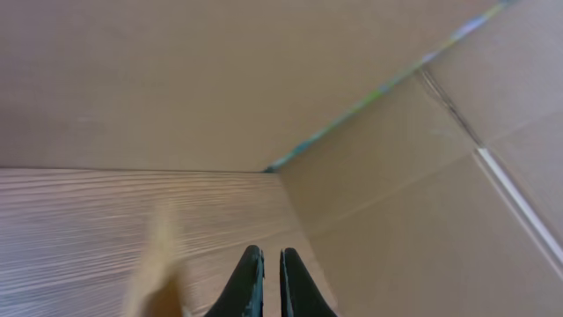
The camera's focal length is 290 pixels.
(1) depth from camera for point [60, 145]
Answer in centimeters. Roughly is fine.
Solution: 37cm
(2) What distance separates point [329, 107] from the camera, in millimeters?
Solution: 552mm
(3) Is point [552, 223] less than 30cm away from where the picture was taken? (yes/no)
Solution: No
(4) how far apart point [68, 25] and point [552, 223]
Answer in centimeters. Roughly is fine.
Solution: 66cm
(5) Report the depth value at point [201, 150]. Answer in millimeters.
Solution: 525mm
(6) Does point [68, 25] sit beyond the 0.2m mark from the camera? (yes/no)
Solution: Yes
